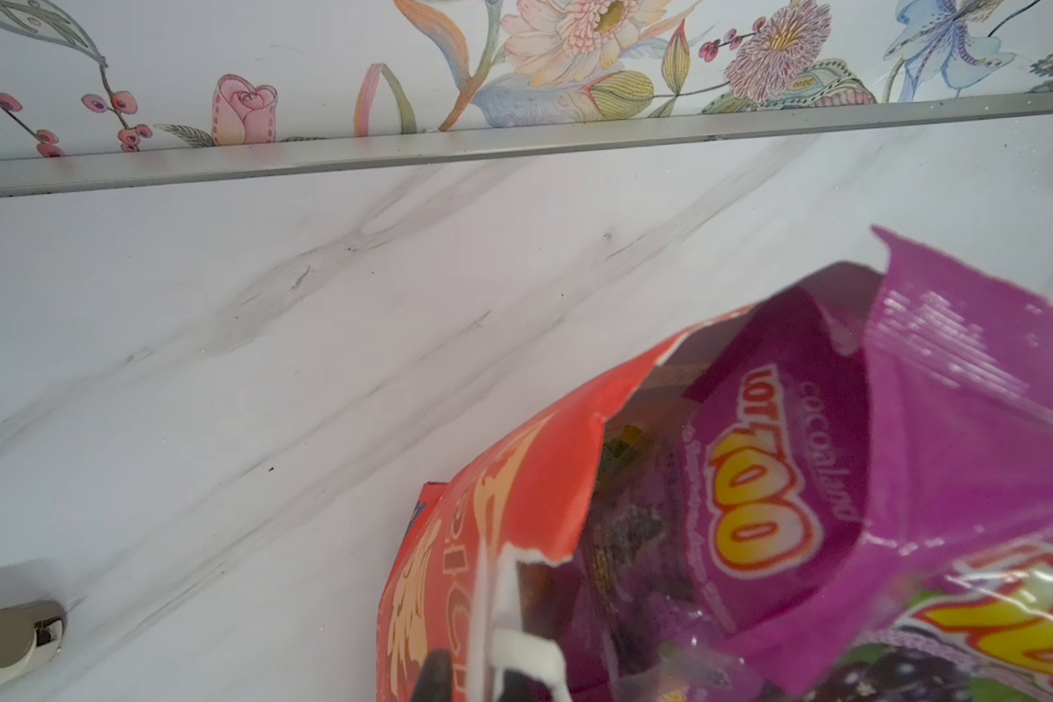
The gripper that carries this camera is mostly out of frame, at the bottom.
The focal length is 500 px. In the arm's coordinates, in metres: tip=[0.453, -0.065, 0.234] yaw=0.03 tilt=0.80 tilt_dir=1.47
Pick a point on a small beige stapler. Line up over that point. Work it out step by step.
Small beige stapler: pixel (12, 638)
Going straight down, the gripper lands at: (471, 680)
Gap right in the image ~ -0.205 m
Gap up in the image ~ -0.009 m, ignoring height (the point only appears above the landing spot because of the viewpoint)
Image right, in the arm's axes = (cos(yaw), sin(yaw)) = (cos(0.03), sin(0.03)) = (1.000, 0.030)
Image up, in the arm's axes = (-sin(yaw), cos(yaw)) = (-0.030, 1.000)
Move = gap right * image right + gap up * image up = -0.205 * (1.000, 0.030) + (-0.009) * (-0.030, 1.000) = (-0.205, -0.015) m
Goal = tip + move = (0.453, -0.065) + (-0.205, -0.015) = (0.248, -0.080) m
Distance to move = sqrt((-0.205)**2 + (-0.015)**2) = 0.206 m
Lined up before the move (within 0.02 m)? 0.206 >= 0.02, so no
